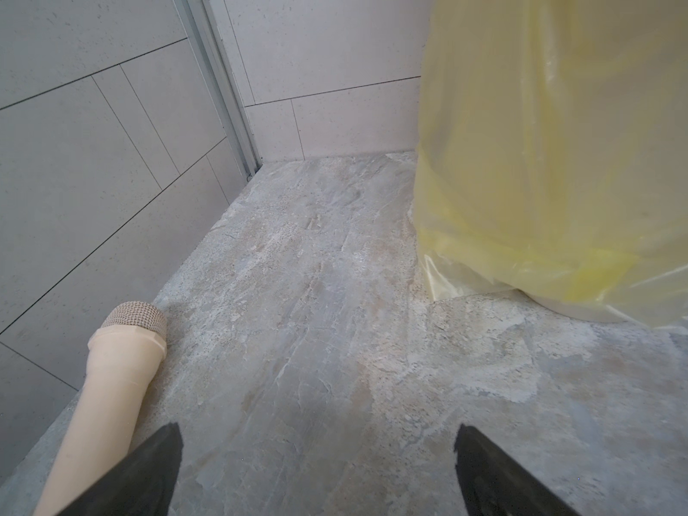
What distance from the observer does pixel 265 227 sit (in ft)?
1.102

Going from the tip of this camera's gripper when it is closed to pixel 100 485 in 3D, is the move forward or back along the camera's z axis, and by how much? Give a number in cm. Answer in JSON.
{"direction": "back", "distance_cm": 3.0}

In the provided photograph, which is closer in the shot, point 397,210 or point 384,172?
point 397,210

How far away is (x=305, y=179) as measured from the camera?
40.9 centimetres

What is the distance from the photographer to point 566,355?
178 mm

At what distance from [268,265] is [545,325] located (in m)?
0.227

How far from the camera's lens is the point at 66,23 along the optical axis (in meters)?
0.259

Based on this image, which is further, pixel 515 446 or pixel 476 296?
pixel 476 296

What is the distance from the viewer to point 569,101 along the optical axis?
0.132m

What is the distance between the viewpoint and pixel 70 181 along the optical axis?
257 mm

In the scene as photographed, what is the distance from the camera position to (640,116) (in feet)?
0.406

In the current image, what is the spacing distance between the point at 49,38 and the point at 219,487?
1.231 ft

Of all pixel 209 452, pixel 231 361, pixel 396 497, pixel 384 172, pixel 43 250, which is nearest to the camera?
pixel 396 497

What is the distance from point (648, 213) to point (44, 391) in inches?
17.03

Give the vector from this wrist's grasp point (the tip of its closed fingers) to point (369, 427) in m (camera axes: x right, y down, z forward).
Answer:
(0.023, 0.035, 0.073)

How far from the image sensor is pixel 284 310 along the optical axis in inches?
9.38

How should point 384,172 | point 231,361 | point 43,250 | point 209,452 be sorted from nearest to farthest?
point 209,452 < point 231,361 < point 43,250 < point 384,172

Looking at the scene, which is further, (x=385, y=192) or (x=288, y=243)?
(x=385, y=192)

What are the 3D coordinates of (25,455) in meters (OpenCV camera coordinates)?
(-0.278, 0.160, 0.216)

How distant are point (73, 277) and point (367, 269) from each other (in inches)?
11.15

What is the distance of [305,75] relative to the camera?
412 millimetres

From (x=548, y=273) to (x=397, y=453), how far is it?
0.409ft

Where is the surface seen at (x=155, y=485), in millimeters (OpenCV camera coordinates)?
(-53, 59, 72)

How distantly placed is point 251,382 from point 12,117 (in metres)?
0.285

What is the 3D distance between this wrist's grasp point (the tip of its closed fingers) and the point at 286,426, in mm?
93

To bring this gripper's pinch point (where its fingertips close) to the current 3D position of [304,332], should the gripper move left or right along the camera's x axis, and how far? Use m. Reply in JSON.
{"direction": "left", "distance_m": 0.022}

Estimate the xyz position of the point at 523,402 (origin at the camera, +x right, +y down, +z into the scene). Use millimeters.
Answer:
(97, 74, 163)
